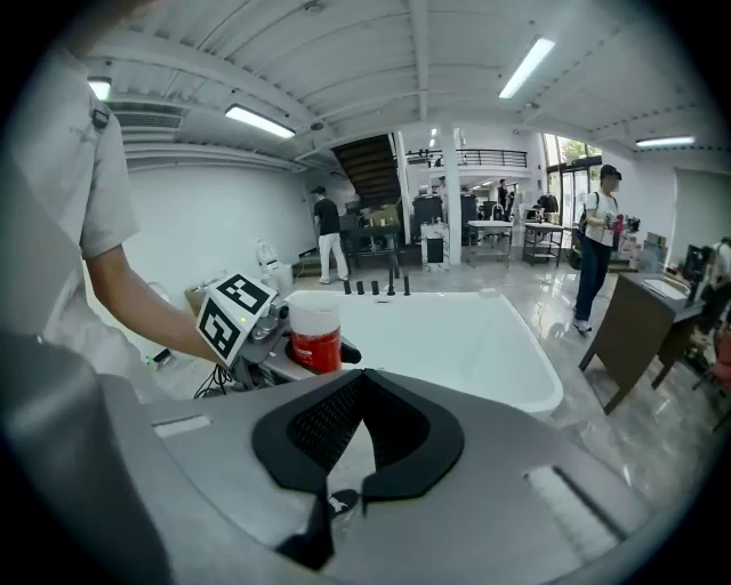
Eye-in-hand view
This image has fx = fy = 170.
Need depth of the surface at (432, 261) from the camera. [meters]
2.764 meters.
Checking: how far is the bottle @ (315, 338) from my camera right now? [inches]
6.7 inches.
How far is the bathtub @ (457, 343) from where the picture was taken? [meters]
0.955 meters.
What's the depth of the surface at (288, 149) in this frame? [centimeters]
274.8 centimeters.
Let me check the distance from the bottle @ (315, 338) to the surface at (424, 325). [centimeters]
94.6 centimeters.
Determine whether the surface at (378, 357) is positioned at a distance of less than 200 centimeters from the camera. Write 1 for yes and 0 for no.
1
